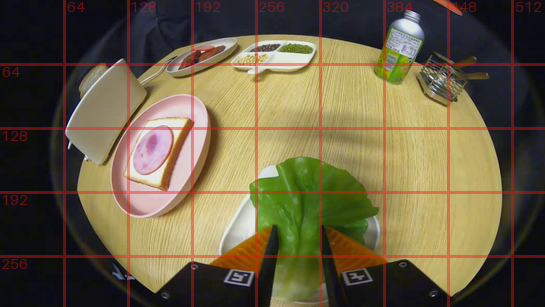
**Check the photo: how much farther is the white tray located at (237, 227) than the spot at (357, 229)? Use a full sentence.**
From the camera, the white tray located at (237, 227) is more distant than the spot at (357, 229) by 1.5 inches.

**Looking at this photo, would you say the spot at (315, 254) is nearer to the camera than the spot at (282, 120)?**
Yep

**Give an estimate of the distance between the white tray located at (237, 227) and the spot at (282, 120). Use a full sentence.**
The actual distance between the white tray located at (237, 227) and the spot at (282, 120) is close to 6.3 inches.

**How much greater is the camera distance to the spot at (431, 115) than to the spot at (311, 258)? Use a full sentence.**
The depth of the spot at (431, 115) exceeds that of the spot at (311, 258) by 3.2 inches.

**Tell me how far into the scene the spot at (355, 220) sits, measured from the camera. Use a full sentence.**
From the lens, the spot at (355, 220) is about 5.0 inches away.

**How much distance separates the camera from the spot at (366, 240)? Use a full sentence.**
From where the picture was taken, the spot at (366, 240) is about 5.1 inches away.

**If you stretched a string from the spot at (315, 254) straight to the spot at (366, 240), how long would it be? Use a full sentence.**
Taking depth into account, the spot at (315, 254) and the spot at (366, 240) are 2.4 inches apart.

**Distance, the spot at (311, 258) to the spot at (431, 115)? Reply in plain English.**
Straight-line distance, the spot at (311, 258) to the spot at (431, 115): 12.3 inches.

